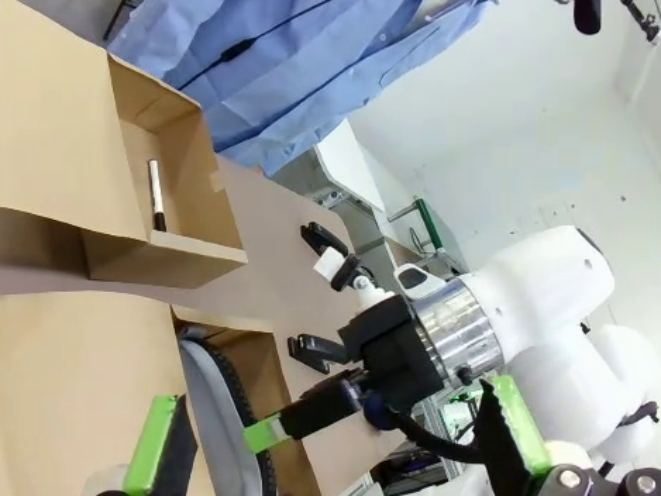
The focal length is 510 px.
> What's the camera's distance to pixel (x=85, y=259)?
47.8 cm.
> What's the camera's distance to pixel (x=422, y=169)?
396.1 cm.
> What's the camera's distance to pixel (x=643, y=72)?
308.2 cm.
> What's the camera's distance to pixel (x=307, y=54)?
73.9 cm.
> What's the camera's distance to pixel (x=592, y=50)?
307.8 cm.
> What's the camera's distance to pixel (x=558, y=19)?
279.9 cm.
